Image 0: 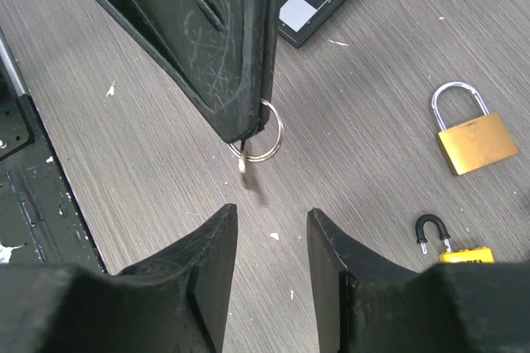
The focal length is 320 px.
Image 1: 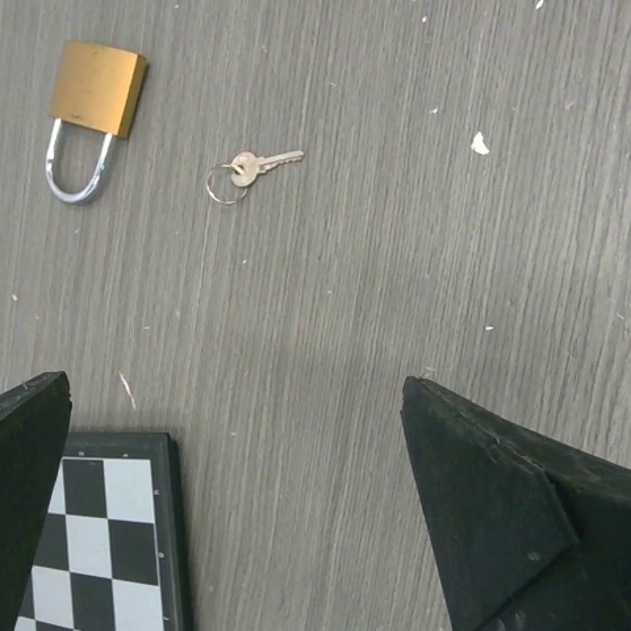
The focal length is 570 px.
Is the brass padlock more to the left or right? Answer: left
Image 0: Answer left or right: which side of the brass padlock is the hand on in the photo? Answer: left
